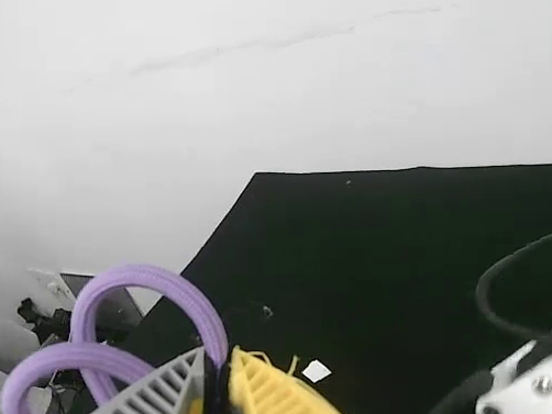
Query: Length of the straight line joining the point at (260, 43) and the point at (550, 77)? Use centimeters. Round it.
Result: 22 centimeters.
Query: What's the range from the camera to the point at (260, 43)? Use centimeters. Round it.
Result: 42 centimeters.
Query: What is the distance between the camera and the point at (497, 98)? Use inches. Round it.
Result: 16 inches.
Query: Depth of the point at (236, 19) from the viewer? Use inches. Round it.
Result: 16 inches.
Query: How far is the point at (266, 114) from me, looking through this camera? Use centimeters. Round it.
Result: 47 centimeters.
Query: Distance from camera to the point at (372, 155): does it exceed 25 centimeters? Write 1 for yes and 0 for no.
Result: 1
